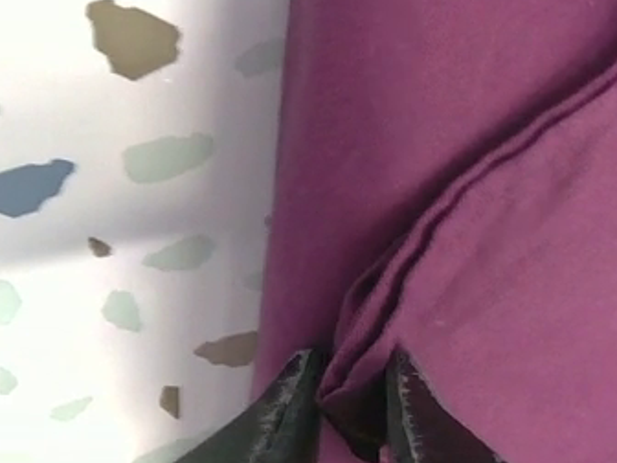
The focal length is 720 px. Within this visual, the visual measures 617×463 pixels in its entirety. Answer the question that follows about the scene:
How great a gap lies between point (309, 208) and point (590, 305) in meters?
0.10

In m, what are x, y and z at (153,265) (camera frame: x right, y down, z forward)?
(-0.037, 0.008, 0.177)

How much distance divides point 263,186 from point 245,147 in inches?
0.47

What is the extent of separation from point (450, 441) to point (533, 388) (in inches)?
4.95

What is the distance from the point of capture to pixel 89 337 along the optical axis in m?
0.18

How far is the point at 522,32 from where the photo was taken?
0.539 feet

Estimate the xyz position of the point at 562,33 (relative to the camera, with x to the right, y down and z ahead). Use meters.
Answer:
(0.062, -0.048, 0.169)

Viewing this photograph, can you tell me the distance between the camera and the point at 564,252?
0.19 m

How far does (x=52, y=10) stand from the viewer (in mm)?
141

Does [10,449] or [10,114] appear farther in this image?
[10,449]

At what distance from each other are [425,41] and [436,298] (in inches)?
2.40

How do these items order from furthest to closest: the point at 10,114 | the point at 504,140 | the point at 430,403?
the point at 504,140 > the point at 10,114 > the point at 430,403

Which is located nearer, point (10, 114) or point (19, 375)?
point (10, 114)

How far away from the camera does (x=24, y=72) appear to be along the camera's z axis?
145mm

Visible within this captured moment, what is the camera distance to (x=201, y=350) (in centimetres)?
19.4

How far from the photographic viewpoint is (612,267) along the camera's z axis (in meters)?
0.20

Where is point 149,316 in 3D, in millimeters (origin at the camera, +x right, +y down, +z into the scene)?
(-39, 21, 183)

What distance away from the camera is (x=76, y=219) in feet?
0.54

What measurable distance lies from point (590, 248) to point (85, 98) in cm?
13.5

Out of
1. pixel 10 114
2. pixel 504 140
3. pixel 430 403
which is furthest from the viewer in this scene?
pixel 504 140

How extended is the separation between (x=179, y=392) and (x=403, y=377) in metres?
0.09

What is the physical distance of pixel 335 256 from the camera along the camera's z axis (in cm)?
16.0

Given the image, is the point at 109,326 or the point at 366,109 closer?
the point at 366,109
